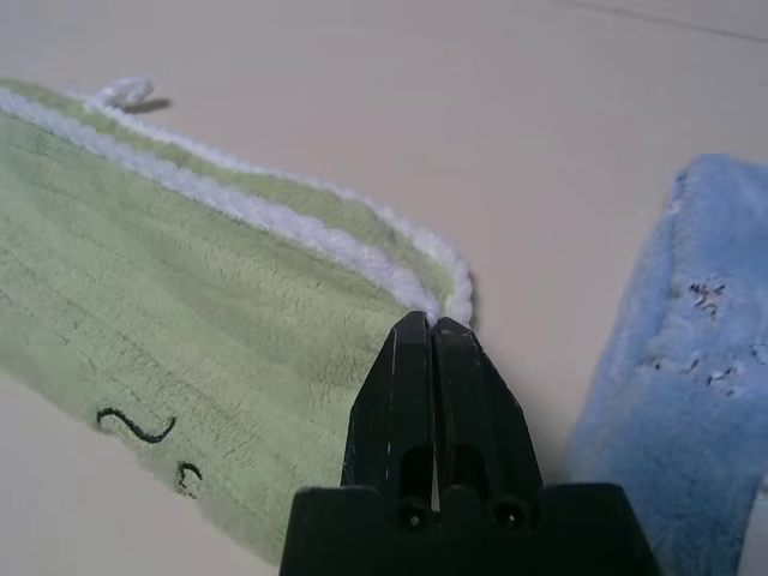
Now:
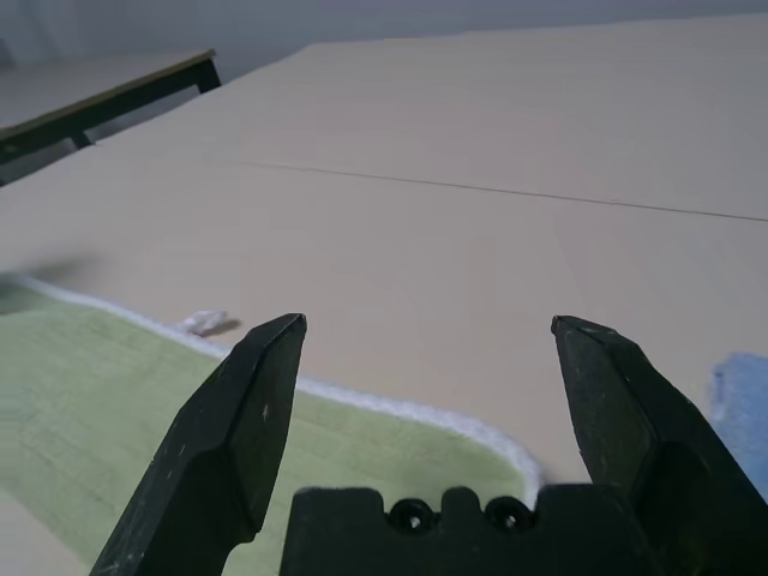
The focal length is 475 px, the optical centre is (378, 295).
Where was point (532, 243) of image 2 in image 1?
[520, 42]
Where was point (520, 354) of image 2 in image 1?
[490, 152]
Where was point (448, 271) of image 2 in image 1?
[423, 63]
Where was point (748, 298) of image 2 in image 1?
[737, 116]
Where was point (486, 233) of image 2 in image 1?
[471, 27]
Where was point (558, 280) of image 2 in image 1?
[543, 82]
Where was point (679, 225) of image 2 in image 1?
[684, 38]
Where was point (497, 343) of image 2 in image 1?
[467, 139]
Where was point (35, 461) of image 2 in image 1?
out of view
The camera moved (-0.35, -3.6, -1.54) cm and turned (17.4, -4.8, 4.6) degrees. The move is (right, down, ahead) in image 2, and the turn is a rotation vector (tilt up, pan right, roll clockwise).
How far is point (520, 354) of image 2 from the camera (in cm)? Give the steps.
Match in image 1: (490, 152)
Lens distortion: small
Without the rotation = (490, 152) rotated by (-17.4, 4.8, -4.6) degrees = (521, 289)
Disparity in y = 289 - 354 = -65 px
Pixels from centre = 289 - 295 = -6 px
Depth = (focal length × move down - pixels from centre × move ahead) / disparity = (475 × (-3.6) - (-6) × (-1.54)) / (-65) = (-1710 - 9.24) / (-65) = -1719.24 / (-65) = 26.4 cm
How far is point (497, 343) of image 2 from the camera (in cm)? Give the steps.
Match in image 1: (467, 139)
Lens distortion: small
Without the rotation = (467, 139) rotated by (-17.4, 4.8, -4.6) degrees = (497, 279)
Disparity in y = 279 - 343 = -64 px
Pixels from centre = 279 - 295 = -16 px
Depth = (focal length × move down - pixels from centre × move ahead) / disparity = (475 × (-3.6) - (-16) × (-1.54)) / (-64) = (-1710 - 24.64) / (-64) = -1734.64 / (-64) = 27.1 cm
